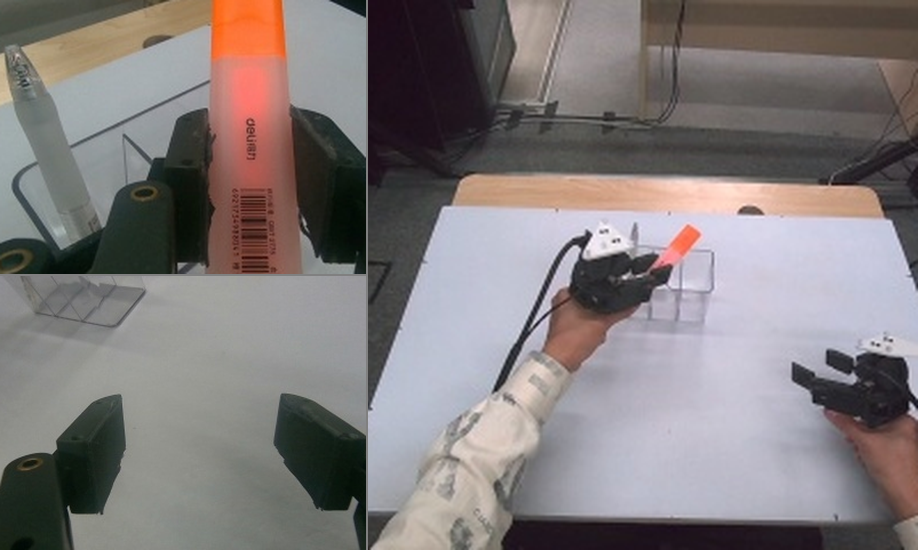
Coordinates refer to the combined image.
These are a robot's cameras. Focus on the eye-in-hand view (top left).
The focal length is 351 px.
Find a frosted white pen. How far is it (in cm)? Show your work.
Location: (45, 140)
Endpoints: (32, 148), (63, 135)
Apparent size = √((63 - 32)² + (148 - 135)²) = 34 px
True size ≈ 1.0 cm
Depth = focal length · true size / apparent size = 351 · 1.0 / 34 = 10.3 cm
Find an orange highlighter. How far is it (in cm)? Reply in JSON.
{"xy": [247, 140], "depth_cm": 9.0}
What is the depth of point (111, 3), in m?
1.857
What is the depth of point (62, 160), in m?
0.115
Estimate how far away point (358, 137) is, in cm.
30.8
